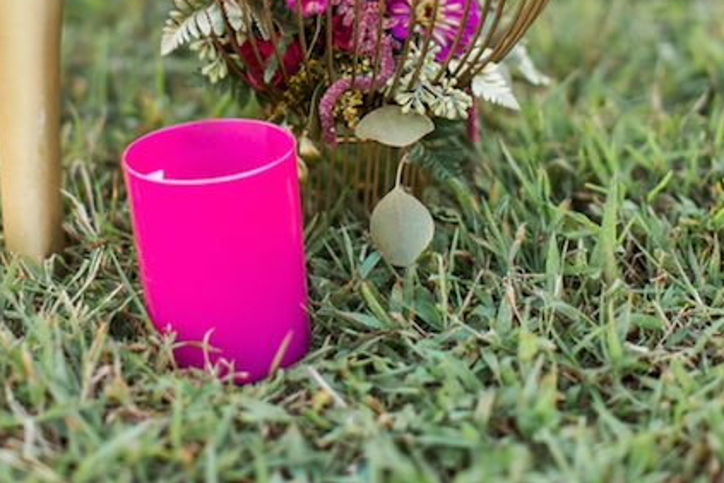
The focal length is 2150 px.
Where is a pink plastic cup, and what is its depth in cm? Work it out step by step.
Position in the image: (223, 244)
Opposite edges: (195, 120), (250, 377)
Apparent size = sqrt((250 - 195)^2 + (377 - 120)^2) = 263 px
Physical size ≈ 12.7 cm
Distance from the camera = focal length * physical size / apparent size = 2150 * 12.7 / 263 = 103.8 cm
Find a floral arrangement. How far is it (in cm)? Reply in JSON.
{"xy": [348, 21], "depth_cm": 108.7}
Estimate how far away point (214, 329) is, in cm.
104.1
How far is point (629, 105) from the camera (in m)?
1.312
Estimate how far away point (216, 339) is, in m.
1.044
